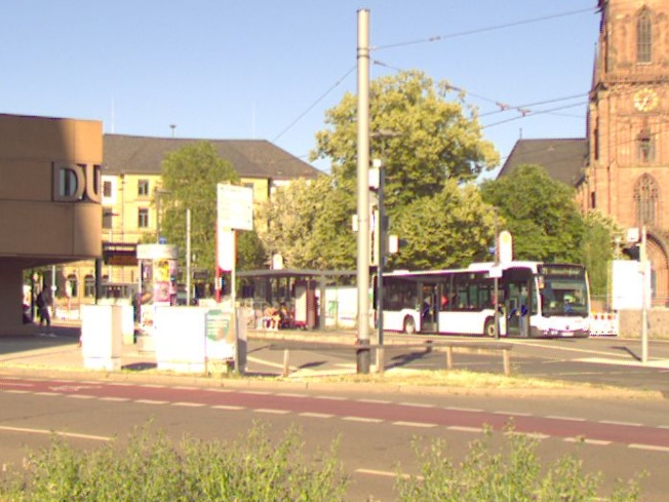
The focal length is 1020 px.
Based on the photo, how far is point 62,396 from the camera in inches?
613

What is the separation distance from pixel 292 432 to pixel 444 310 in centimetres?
3151

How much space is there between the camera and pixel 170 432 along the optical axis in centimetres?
1171

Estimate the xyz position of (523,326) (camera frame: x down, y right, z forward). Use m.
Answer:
(2.73, 6.89, 38.73)

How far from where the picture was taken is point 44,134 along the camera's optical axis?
34.4 metres

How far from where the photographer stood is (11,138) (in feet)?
111

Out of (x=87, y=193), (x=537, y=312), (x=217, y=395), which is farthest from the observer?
(x=537, y=312)

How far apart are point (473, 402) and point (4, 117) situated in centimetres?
2371

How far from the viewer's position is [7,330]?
122ft

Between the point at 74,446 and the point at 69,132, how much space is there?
25847 mm

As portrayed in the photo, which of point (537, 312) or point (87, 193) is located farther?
point (537, 312)

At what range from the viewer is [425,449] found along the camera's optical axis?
10601 millimetres

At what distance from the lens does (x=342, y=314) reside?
66046 mm

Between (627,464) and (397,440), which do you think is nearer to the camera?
(627,464)

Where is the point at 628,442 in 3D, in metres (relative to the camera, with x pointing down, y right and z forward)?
(2.03, 3.14, 11.41)

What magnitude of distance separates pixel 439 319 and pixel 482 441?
104ft

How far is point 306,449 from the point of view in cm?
1071

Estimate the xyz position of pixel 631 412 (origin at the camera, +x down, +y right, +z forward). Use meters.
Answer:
(2.21, 4.13, 14.87)

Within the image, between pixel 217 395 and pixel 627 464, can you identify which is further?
pixel 217 395

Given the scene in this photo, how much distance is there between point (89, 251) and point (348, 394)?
807 inches

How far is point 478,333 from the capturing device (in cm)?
4068

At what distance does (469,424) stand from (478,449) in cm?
211

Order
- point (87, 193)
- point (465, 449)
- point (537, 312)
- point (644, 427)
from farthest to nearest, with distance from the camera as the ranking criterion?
point (537, 312) > point (87, 193) > point (644, 427) > point (465, 449)
